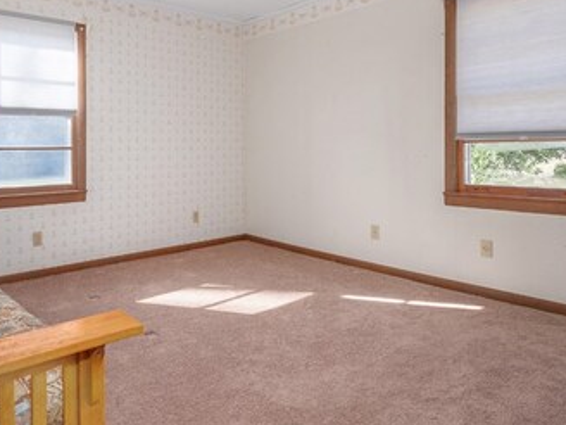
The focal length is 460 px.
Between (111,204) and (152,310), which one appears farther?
(111,204)

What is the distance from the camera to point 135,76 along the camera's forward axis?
3.90 metres

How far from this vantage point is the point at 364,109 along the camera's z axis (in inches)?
156

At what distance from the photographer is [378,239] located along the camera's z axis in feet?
13.2

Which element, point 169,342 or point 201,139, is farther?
point 201,139

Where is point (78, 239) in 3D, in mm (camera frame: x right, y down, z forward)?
(-1717, 226, 3689)

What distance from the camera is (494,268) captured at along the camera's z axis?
3.49 metres

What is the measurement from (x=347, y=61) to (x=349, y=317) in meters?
2.16

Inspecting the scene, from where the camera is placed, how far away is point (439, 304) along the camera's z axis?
334 cm

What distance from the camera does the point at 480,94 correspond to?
3385 mm

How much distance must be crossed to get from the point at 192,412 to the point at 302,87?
3.20 metres

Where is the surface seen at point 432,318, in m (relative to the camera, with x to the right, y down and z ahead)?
(0.84, 0.61, 3.07)

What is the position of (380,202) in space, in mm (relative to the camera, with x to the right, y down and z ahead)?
(744, -101, 3985)

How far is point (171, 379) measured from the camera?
2125 mm

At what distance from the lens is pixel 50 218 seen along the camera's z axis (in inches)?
138

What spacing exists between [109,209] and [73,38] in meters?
1.48

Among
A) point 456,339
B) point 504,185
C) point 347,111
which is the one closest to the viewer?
point 456,339

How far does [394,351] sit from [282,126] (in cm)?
260

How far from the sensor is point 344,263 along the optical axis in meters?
4.22

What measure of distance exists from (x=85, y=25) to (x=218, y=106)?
1.59 meters

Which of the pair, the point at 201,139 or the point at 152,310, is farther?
the point at 201,139

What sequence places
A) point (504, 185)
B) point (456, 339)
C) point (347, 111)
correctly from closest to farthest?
1. point (456, 339)
2. point (504, 185)
3. point (347, 111)

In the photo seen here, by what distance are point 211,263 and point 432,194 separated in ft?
6.07
